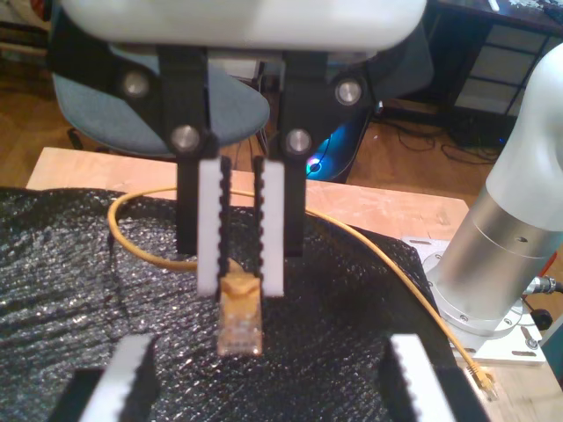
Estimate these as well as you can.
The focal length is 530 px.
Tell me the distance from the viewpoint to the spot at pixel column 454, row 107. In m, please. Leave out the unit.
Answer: 2.35
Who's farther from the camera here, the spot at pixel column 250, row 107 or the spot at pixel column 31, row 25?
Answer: spot at pixel column 31, row 25
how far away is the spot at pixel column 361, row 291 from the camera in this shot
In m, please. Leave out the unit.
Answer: 0.55
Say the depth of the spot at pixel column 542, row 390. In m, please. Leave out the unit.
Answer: 0.59
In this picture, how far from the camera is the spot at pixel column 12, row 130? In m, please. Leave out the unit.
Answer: 1.81
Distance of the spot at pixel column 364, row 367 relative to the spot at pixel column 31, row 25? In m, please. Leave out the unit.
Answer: 1.73
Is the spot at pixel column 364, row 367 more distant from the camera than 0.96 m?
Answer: No.
